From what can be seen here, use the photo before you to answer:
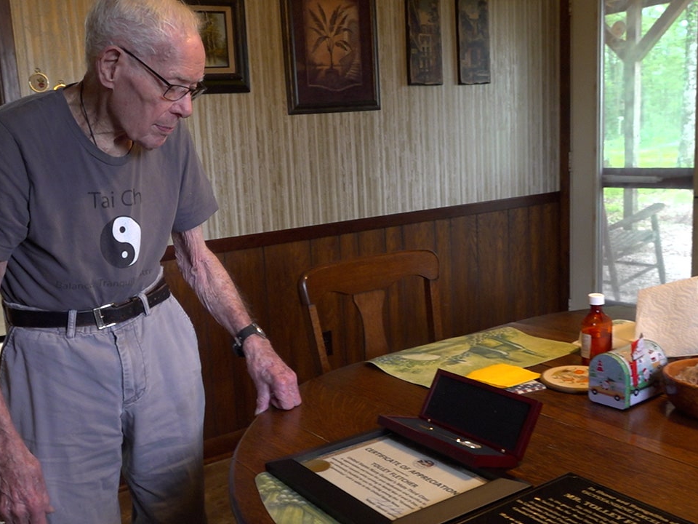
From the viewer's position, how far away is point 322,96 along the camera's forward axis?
3.05 meters

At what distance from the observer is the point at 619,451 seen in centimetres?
114

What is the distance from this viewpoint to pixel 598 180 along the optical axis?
3.89 meters

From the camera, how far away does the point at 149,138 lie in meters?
1.31

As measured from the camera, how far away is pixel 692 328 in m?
1.54

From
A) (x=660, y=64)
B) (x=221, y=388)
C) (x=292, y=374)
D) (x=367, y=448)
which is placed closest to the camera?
(x=367, y=448)

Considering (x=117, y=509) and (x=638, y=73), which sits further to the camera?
(x=638, y=73)

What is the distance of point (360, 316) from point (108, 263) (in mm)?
771

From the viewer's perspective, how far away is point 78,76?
2461mm

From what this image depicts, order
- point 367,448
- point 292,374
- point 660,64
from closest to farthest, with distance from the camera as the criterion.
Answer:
point 367,448 < point 292,374 < point 660,64

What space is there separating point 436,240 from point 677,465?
8.14ft

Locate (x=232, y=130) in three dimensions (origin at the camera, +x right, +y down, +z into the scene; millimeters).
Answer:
(-454, -510, 2826)

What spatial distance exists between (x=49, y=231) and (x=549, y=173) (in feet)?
10.5

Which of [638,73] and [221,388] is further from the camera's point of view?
[638,73]

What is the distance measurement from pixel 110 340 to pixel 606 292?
3.19m

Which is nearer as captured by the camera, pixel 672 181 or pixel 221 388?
pixel 221 388

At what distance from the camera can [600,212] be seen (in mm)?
3919

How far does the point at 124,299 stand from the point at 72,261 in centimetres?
13

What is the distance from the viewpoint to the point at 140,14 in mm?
1216

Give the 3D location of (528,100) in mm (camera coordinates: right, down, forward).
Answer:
(930, -834, 3857)

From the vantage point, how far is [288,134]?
9.80 ft

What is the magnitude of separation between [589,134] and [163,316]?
3.03m

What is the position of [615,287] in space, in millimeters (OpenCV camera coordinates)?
(1393, 135, 3930)
